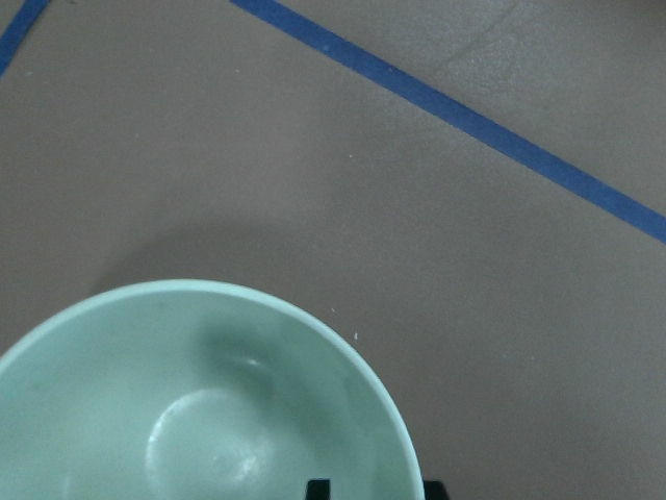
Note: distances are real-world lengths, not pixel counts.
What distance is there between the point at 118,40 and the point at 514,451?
0.23 m

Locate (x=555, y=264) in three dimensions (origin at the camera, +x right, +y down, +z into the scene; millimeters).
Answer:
(91, 6, 198)

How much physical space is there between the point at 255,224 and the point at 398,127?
0.233 ft

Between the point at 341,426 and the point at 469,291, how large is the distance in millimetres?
73

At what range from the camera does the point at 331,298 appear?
0.630 feet

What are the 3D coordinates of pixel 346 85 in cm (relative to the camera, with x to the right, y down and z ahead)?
(0.5, -6.7, 20.0)

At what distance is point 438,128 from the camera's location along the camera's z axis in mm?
200

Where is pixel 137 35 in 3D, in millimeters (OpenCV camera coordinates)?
(-81, -87, 197)

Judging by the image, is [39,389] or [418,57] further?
[418,57]

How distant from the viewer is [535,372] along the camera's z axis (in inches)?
7.62

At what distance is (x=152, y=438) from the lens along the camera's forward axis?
180mm

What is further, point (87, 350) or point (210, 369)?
point (210, 369)

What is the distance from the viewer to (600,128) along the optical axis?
203 millimetres

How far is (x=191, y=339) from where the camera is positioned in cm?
17.2

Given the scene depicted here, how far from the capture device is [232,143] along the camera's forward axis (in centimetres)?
19.5

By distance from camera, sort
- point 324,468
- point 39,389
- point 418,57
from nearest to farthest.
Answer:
point 39,389, point 324,468, point 418,57

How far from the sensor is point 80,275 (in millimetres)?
188

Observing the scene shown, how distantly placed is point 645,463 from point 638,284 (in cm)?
7.2

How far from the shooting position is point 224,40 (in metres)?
0.20

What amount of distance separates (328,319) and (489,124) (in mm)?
105

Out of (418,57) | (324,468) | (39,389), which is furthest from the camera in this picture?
(418,57)
